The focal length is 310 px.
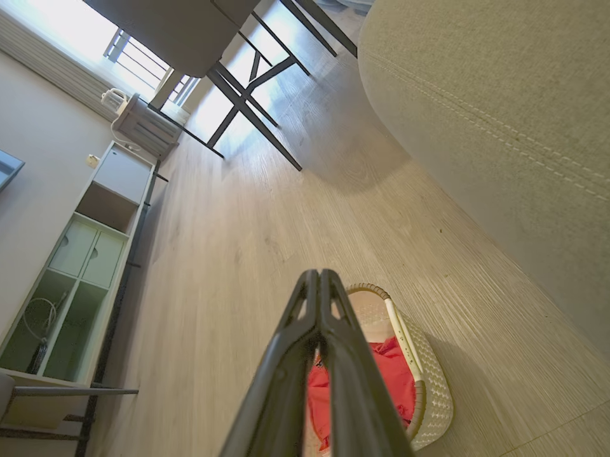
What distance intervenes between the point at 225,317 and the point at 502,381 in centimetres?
81.3

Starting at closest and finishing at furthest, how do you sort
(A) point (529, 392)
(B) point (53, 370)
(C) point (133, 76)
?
(A) point (529, 392) → (B) point (53, 370) → (C) point (133, 76)

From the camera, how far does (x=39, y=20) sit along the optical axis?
2.545m

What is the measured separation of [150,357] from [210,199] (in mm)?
795

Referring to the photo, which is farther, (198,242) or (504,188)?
(198,242)

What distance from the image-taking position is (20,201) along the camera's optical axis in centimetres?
197.1

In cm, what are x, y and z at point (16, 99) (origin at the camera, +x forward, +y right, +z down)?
(243.9, -227.4, -101.8)

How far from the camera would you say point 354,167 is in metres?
0.873

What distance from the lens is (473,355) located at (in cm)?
44.6

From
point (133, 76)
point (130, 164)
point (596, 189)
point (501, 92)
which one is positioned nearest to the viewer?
point (596, 189)

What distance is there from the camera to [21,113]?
7.832 ft

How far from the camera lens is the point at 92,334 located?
1.546 m

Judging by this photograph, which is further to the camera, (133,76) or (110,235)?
(133,76)

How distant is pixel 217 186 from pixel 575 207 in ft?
5.451

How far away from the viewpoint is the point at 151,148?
283.2 cm

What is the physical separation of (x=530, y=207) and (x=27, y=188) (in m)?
2.717

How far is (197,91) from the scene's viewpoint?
2719 mm

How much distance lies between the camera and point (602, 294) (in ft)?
0.607

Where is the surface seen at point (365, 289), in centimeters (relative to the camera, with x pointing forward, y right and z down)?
(45.9, 9.0, 9.0)

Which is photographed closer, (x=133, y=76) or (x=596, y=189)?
(x=596, y=189)

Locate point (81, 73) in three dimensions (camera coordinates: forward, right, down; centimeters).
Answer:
(270.8, -194.5, -135.2)

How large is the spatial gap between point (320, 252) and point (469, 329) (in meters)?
0.418

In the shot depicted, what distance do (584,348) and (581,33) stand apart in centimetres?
37.3
